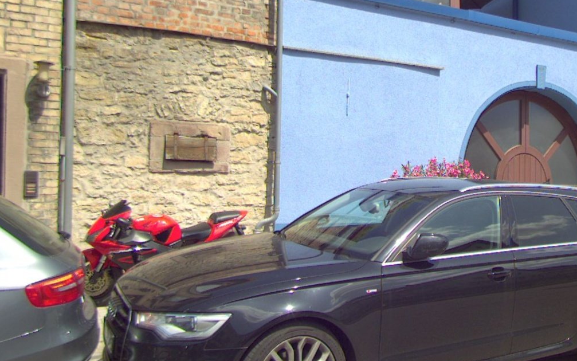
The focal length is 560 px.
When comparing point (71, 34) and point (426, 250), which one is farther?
point (71, 34)

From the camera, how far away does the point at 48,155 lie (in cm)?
614

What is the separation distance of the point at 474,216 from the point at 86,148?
15.0ft

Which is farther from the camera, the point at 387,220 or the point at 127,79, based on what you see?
the point at 127,79

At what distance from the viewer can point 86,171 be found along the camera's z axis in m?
6.81

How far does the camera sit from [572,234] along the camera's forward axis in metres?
4.36

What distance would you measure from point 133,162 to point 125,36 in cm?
142

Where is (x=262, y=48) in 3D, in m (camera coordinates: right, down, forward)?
(-0.32, -1.67, 7.50)

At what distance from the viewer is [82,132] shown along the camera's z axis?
22.1 feet

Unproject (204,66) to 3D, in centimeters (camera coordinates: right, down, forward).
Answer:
(-102, -137, 721)

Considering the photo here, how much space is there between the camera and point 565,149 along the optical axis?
1086cm

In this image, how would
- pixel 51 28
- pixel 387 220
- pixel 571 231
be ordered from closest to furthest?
1. pixel 571 231
2. pixel 387 220
3. pixel 51 28

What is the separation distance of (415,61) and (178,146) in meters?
3.79

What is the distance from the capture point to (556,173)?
11.1 meters

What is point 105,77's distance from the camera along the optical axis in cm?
684

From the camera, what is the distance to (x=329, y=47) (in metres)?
7.89

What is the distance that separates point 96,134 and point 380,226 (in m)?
3.61

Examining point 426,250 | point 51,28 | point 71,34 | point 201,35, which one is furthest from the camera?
point 201,35

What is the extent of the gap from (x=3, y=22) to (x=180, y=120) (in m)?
2.06

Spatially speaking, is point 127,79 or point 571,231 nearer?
point 571,231

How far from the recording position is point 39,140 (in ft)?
20.1

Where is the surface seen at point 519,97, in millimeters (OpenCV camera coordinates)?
(4147, -1425, 9703)

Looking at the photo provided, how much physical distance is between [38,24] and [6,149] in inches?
49.8
